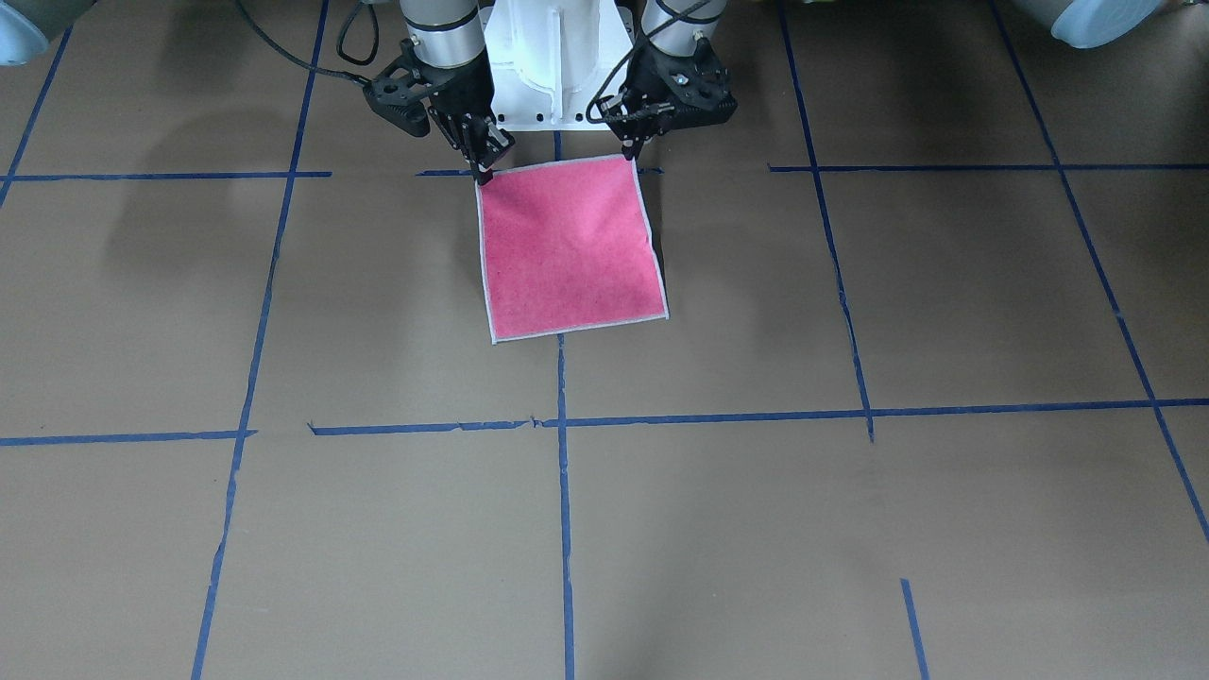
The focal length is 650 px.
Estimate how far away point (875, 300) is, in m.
0.924
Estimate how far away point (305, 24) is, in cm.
108.8
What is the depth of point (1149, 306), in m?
0.942
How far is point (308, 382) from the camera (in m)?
0.841
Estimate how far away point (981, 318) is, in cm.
92.4
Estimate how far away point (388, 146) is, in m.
1.003
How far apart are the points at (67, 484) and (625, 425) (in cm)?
67.4
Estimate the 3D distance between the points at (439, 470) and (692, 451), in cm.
31.5
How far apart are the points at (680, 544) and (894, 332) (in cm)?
42.5
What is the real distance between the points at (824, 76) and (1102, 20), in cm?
42.5
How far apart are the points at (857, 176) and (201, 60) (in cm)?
106.6
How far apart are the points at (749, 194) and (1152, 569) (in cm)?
70.0
